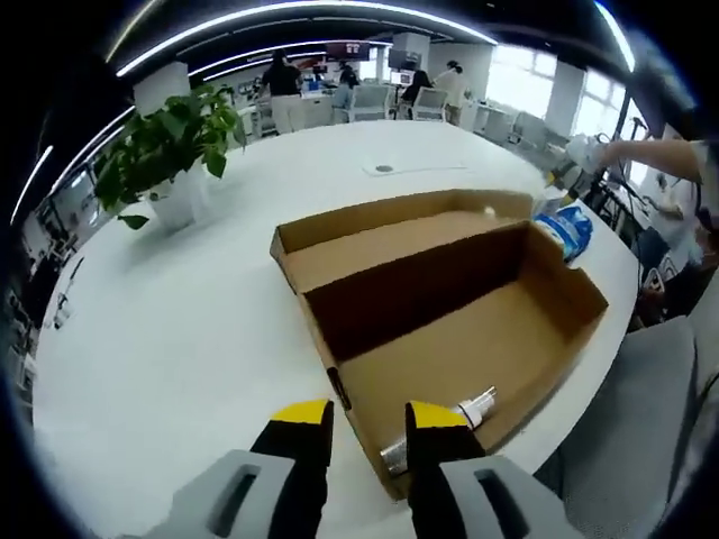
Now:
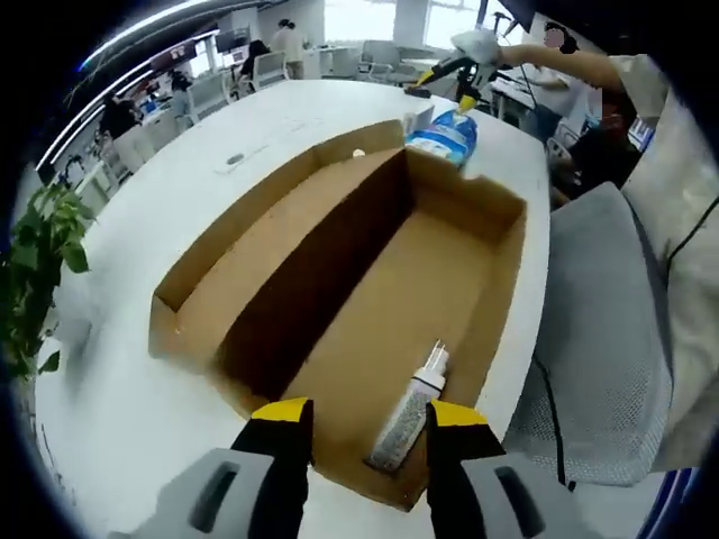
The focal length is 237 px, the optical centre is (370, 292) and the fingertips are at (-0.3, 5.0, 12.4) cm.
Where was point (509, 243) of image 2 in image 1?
[581, 335]
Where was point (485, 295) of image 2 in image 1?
[544, 373]
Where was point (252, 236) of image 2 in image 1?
[377, 231]
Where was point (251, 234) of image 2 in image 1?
[378, 229]
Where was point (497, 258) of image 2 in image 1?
[566, 347]
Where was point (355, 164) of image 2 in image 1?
[484, 217]
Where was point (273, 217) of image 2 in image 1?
[402, 226]
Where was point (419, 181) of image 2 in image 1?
[529, 255]
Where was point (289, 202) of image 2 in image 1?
[421, 223]
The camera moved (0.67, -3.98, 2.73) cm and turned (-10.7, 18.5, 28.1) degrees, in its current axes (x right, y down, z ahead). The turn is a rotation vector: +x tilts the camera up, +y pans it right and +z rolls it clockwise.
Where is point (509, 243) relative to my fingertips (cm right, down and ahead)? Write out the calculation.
Match in image 1: (581, 335)
Lens distortion: too large to triangulate
Estimated depth ≈ 22.2 cm
Right of the camera ≈ 15.2 cm
Down from the camera ≈ -5.4 cm
From the fingertips = (right, down, depth) − fingertips = (15.2, -5.4, 22.2) − (-0.3, 5.0, 12.4) = (15.5, -10.4, 9.8) cm
Between the fingers? no
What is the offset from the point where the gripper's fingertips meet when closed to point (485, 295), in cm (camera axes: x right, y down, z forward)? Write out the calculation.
Match in image 1: (544, 373)
Lens distortion: too large to triangulate
Estimated depth ≈ 22.4 cm
Right of the camera ≈ 11.9 cm
Down from the camera ≈ 0.3 cm
From the fingertips = (right, down, depth) − fingertips = (11.9, 0.3, 22.4) − (-0.3, 5.0, 12.4) = (12.2, -4.7, 10.0) cm
Between the fingers? no
